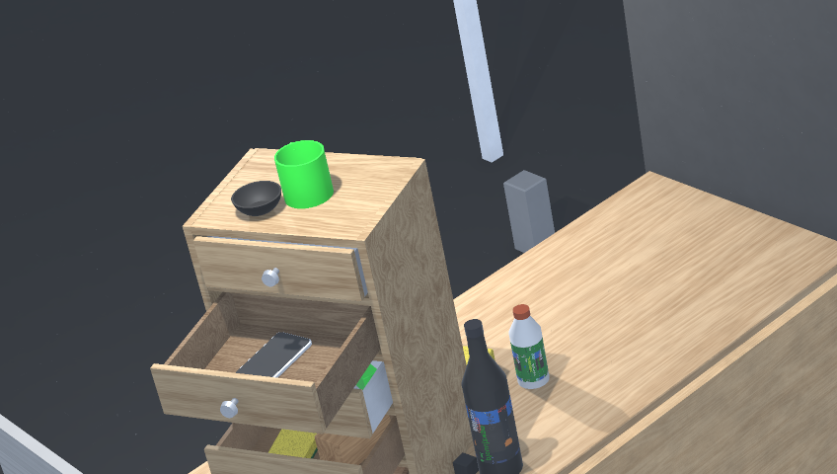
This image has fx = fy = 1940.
What distance is the phone near x=275, y=355 from the camera at? Round it. Answer in a sentence.
The camera is 10 feet from the phone near x=275, y=355.
Depth estimate for the block near x=465, y=464, please. Round it. Tell me briefly.
Roughly 11 feet.
Would you say the mug near x=304, y=174 sits under 18 feet away from the camera? Yes or no?
yes
